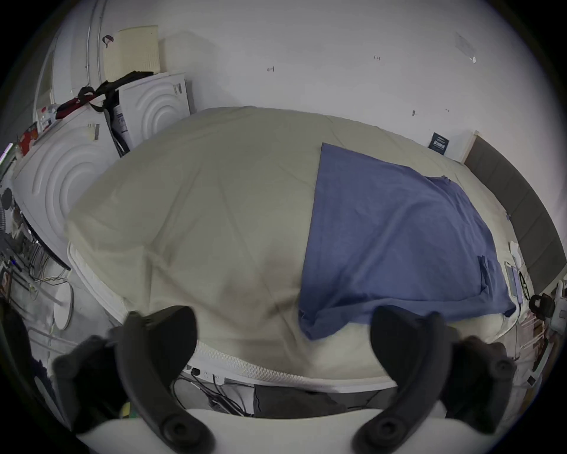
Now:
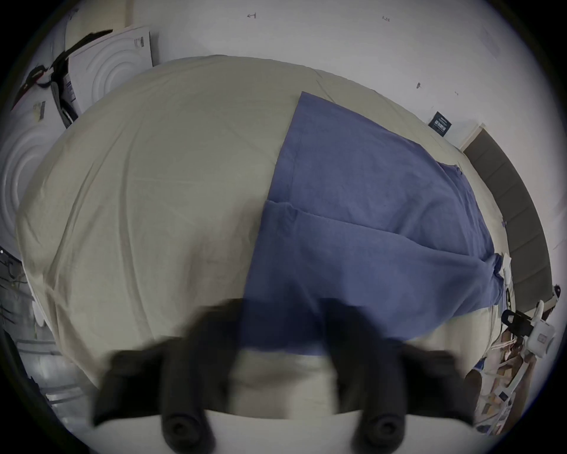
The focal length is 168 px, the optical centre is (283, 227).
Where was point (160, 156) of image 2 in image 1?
[248, 184]
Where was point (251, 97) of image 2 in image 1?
[291, 149]
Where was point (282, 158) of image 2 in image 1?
[319, 187]
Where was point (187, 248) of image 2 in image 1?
[280, 226]
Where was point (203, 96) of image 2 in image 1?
[259, 148]
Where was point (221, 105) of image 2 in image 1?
[275, 155]
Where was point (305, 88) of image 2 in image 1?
[323, 139]
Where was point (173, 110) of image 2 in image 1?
[241, 156]
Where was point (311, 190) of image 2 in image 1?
[337, 201]
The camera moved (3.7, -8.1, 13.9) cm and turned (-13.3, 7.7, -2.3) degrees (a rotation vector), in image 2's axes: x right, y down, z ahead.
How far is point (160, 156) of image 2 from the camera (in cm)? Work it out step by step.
In image 1: (248, 184)
Lens distortion: too large to triangulate
Depth by eye ≈ 15.2 cm
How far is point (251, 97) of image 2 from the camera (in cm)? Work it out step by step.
In image 1: (291, 149)
Lens distortion: too large to triangulate
Depth by eye ≈ 24.3 cm
